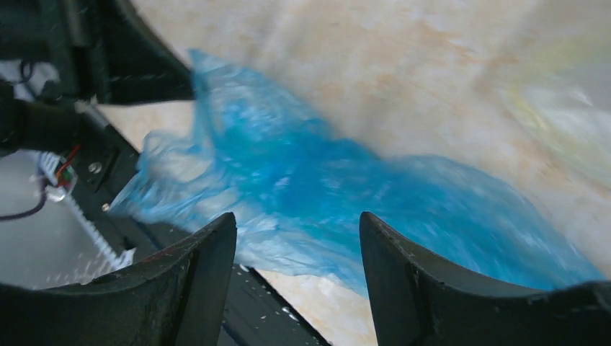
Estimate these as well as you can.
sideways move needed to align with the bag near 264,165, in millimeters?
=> 32 millimeters left
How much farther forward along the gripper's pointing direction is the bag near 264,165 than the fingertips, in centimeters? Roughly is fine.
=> 10 centimeters
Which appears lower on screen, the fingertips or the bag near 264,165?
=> the fingertips
